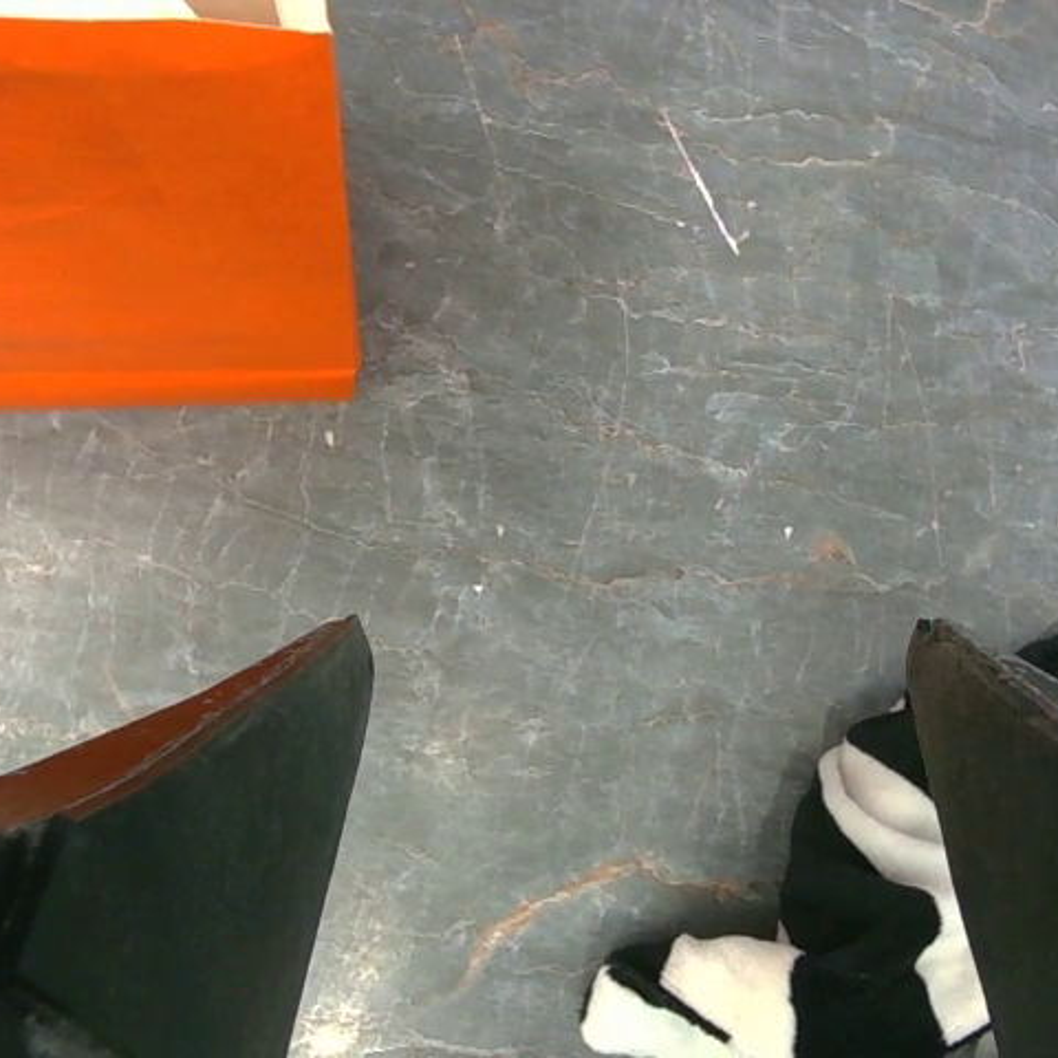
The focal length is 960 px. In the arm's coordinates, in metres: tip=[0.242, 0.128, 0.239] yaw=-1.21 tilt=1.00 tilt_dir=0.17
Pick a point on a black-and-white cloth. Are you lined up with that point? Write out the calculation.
Black-and-white cloth: at (856, 986)
Going straight down, the gripper lands at: (477, 624)
Offset right in the picture ~ 0.120 m
Offset up in the picture ~ -0.123 m
Picture right, in the arm's axes = (cos(yaw), sin(yaw)) = (cos(-1.21), sin(-1.21)) = (0.353, -0.936)
Picture up, in the arm's axes = (-sin(yaw), cos(yaw)) = (0.936, 0.353)
Move = offset right * picture right + offset up * picture up = 0.120 * (0.353, -0.936) + (-0.123) * (0.936, 0.353) = (-0.073, -0.156) m
Target = tip + move = (0.242, 0.128) + (-0.073, -0.156) = (0.169, -0.028) m
Distance to move = sqrt((-0.073)**2 + (-0.156)**2) = 0.172 m
Lined up (within 0.02 m)? 0.172 >= 0.02, so no
